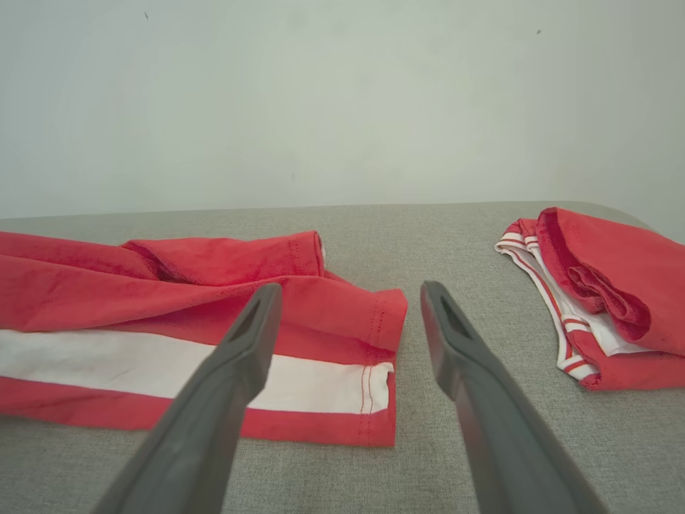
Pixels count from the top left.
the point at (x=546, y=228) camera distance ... 0.301 m
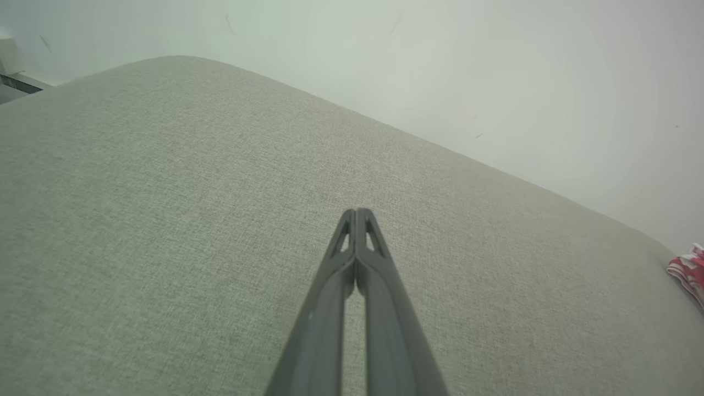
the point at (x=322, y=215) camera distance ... 0.229 m
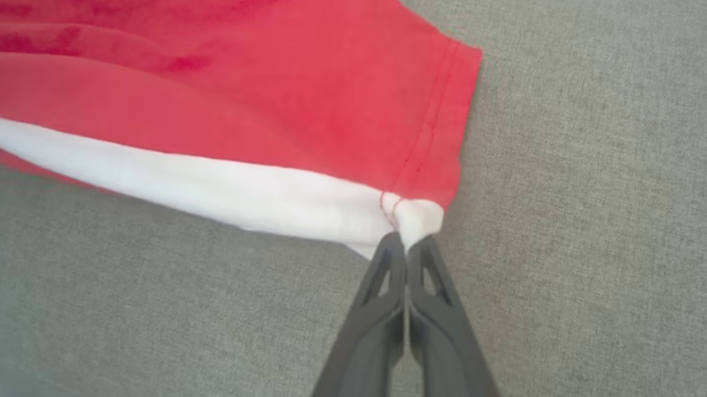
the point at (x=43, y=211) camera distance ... 0.241 m
